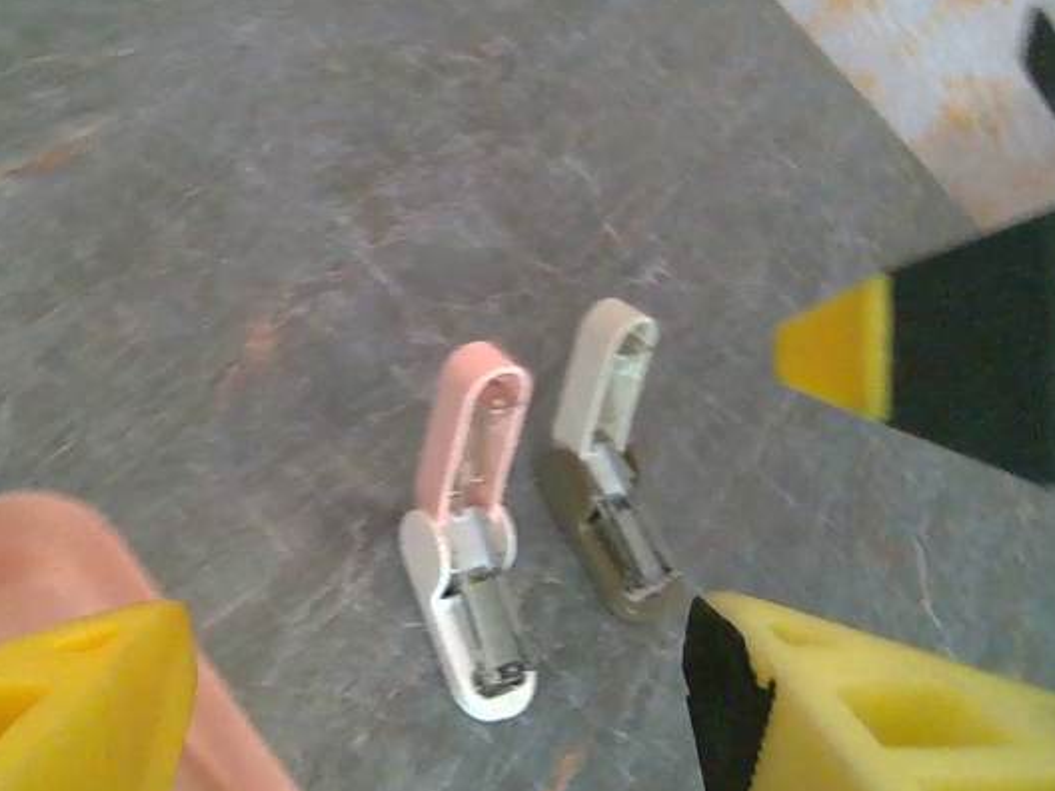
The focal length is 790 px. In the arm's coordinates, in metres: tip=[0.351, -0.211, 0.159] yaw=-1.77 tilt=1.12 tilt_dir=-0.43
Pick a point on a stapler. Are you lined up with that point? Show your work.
Stapler: pixel (484, 620)
Going straight down, the gripper lands at: (243, 753)
Error right in the picture ≈ 0.074 m
Error up in the picture ≈ 0.044 m
Picture right, in the arm's axes = (cos(yaw), sin(yaw)) = (cos(-1.77), sin(-1.77)) = (-0.198, -0.980)
Picture up, in the arm's axes = (-sin(yaw), cos(yaw)) = (0.980, -0.198)
Move = error right × picture right + error up × picture up = 0.074 × (-0.198, -0.980) + 0.044 × (0.980, -0.198) = (0.028, -0.081) m
Target = tip + move = (0.351, -0.211) + (0.028, -0.081) = (0.379, -0.292) m
Distance to move = √(0.028² + (-0.081)²) = 0.086 m
Lined up (within 0.02 m)? 0.086 ≥ 0.02, so no
